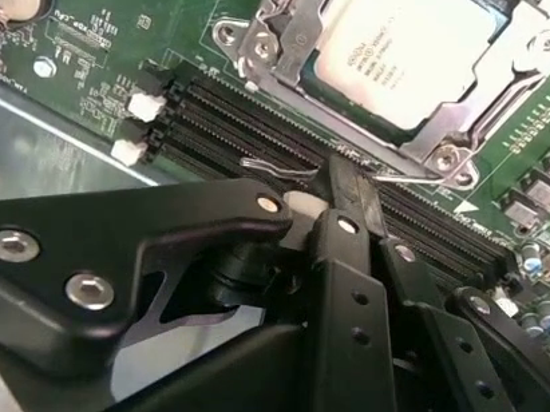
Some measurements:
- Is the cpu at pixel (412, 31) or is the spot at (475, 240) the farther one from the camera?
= spot at (475, 240)
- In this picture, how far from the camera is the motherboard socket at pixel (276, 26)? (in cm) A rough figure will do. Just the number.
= 16
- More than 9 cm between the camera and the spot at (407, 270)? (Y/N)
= Y
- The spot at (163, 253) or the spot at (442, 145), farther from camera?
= spot at (442, 145)
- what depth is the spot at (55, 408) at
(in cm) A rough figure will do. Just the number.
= 7
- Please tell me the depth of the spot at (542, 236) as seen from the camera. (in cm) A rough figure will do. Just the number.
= 19
